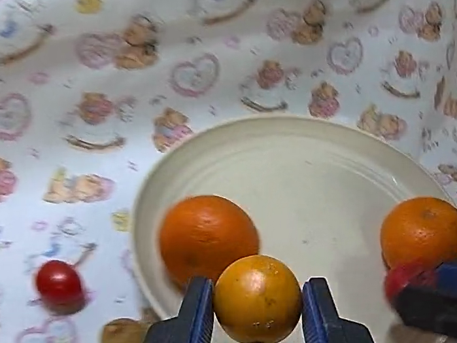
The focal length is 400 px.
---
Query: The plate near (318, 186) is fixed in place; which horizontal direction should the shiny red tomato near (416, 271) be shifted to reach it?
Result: left
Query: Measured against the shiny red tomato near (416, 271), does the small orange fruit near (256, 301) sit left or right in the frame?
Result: left
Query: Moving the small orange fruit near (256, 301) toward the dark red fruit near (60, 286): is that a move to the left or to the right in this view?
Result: left
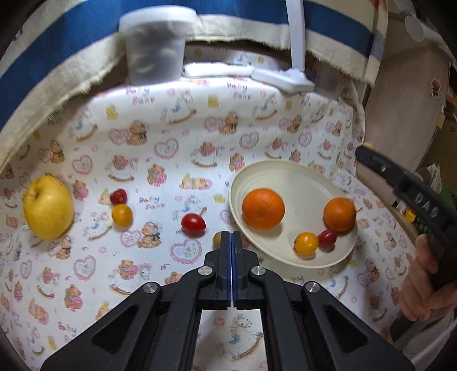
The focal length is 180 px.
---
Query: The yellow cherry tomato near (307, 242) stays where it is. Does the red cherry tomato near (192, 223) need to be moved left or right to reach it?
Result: right
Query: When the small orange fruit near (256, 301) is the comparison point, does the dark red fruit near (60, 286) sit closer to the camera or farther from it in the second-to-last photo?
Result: farther
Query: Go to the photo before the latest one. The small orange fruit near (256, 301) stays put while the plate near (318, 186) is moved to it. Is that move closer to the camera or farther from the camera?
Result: closer
